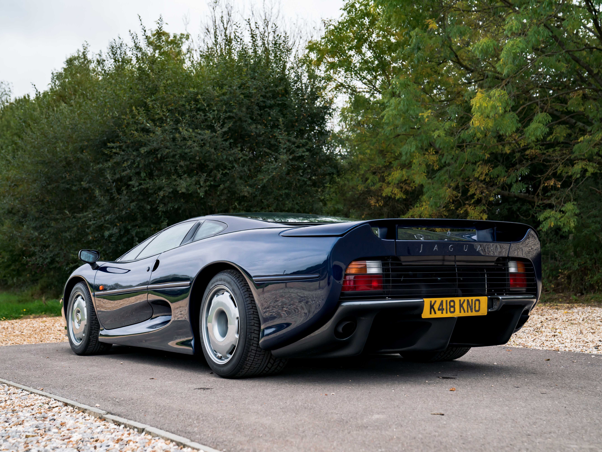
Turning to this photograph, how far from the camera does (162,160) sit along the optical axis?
14.6 m

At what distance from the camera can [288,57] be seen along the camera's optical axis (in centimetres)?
1667

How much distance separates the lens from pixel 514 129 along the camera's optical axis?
1158 centimetres

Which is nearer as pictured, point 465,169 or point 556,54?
point 556,54

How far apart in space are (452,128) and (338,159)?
3.58 metres

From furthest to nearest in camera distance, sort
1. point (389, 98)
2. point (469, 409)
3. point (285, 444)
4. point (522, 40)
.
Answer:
point (389, 98) → point (522, 40) → point (469, 409) → point (285, 444)

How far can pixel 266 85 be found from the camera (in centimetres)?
1539

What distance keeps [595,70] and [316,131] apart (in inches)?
270

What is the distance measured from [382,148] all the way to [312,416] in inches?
680

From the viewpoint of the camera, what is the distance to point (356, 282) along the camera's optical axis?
3.62 m

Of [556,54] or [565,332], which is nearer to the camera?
[565,332]

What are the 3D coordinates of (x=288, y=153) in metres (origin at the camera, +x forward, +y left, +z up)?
(14.99, 0.31, 1.83)

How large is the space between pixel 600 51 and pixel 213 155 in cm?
885

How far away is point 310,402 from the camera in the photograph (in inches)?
130

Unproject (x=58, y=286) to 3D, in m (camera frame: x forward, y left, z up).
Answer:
(18.84, 7.66, -1.92)

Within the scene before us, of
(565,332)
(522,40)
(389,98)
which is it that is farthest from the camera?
(389,98)

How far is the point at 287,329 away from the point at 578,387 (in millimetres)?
1857

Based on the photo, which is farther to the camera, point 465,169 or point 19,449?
point 465,169

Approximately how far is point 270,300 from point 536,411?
165cm

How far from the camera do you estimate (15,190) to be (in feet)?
53.5

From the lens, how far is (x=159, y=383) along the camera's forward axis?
13.2 ft

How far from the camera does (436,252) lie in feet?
12.5

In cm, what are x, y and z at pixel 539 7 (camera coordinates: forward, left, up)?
(1068, -426, 390)
